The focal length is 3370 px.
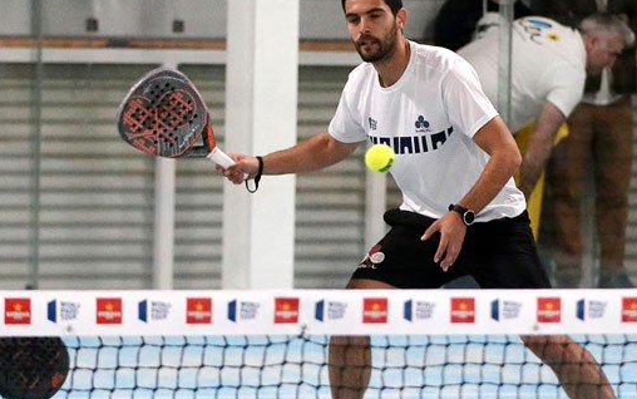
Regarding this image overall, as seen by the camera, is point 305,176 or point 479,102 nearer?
point 479,102

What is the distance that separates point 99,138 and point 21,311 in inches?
434

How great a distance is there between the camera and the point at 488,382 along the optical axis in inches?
571

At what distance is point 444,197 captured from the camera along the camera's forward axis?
1092 centimetres

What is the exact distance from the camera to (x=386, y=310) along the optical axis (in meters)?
8.64

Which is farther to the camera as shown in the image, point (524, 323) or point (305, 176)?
point (305, 176)

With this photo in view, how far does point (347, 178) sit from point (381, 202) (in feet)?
0.83

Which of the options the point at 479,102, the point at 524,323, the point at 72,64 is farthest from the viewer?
the point at 72,64

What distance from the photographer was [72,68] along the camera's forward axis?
1901cm

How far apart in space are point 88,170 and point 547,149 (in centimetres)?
263

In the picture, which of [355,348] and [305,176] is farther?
[305,176]

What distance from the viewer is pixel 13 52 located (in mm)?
18853

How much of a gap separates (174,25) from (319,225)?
1554 mm

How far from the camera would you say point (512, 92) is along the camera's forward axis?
1894 centimetres

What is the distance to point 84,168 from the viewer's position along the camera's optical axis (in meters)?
19.3

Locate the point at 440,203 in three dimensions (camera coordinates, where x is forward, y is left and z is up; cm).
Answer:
(1096, -40, -1)

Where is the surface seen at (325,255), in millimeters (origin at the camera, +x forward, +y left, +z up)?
(19846, -41, -328)

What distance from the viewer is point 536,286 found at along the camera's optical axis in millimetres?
10708

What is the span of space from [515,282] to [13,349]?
2.22 m

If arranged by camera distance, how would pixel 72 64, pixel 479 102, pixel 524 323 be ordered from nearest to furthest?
pixel 524 323 → pixel 479 102 → pixel 72 64

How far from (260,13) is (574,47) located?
223cm

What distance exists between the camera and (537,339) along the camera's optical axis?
403 inches

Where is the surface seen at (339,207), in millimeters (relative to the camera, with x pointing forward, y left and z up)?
(19819, -122, -48)
